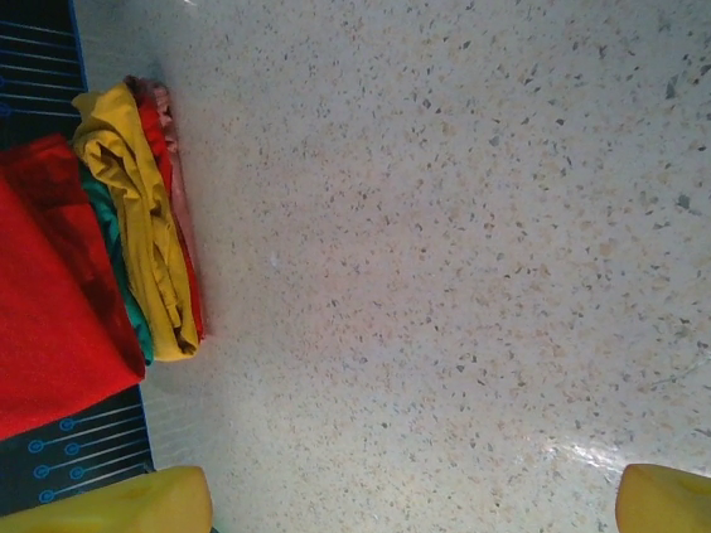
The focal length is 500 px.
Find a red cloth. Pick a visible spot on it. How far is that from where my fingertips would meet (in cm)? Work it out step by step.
Where the fingertips would meet: pixel (412, 490), depth ≈ 9.3 cm
Red cloth: pixel (71, 353), depth ≈ 38.1 cm
Ahead = object depth − fingertip depth = 38.1 − 9.3 = 28.8 cm
Right of the fingertips ≈ -26.2 cm
Down from the fingertips ≈ 0.1 cm
Distance = √(ahead² + right² + down²) = √(28.8² + (-26.2)² + 0.1²) = 38.9 cm
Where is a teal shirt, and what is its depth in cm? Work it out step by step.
Location: (102, 202)
Opposite edges: (89, 170), (153, 352)
Span in the image = √((153 − 89)² + (352 − 170)²) = 193 px
Real span ≈ 15.6 cm
Distance from the camera = focal length × real span / span in the image = 500 × 15.6 / 193 = 40.4 cm
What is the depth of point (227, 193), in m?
0.368
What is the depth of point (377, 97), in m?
0.228
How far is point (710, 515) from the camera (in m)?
0.069
